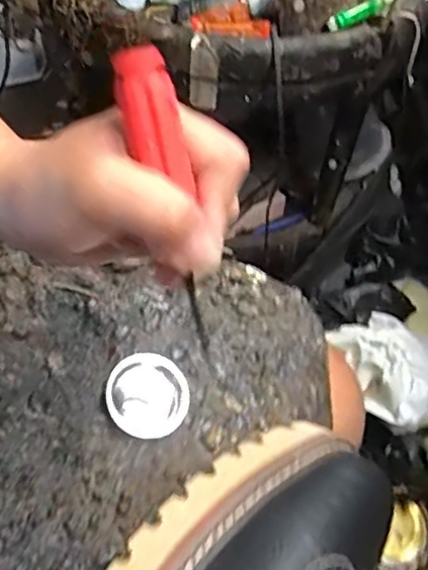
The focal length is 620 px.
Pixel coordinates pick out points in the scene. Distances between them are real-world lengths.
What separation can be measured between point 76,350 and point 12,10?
0.404 metres

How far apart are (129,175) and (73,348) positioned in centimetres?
16.6

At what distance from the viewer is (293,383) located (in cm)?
41.3

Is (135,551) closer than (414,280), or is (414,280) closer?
(135,551)

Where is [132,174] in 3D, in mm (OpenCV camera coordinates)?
(-32, -44, 239)

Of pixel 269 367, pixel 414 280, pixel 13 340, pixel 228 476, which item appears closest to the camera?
pixel 228 476

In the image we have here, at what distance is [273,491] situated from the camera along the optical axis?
260 mm

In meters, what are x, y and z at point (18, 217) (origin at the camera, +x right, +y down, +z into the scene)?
(-0.086, -0.030, 0.268)

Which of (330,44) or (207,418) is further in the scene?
(330,44)

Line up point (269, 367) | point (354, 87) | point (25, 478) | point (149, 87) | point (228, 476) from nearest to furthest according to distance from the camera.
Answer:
point (149, 87), point (228, 476), point (25, 478), point (269, 367), point (354, 87)

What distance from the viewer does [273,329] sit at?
42.5 cm

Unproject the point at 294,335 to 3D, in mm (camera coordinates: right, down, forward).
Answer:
(55, 33, 430)

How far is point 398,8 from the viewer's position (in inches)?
20.81

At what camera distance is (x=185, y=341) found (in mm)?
397

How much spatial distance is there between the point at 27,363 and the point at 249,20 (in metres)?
0.345

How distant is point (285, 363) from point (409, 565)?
0.415m

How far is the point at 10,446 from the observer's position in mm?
336

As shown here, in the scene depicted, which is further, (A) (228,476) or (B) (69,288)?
(B) (69,288)

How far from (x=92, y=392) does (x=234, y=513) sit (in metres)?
0.143

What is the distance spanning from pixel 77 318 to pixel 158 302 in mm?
53

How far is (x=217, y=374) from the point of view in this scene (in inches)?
15.56

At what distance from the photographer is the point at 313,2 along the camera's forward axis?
1.690 ft

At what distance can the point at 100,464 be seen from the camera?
0.345 metres
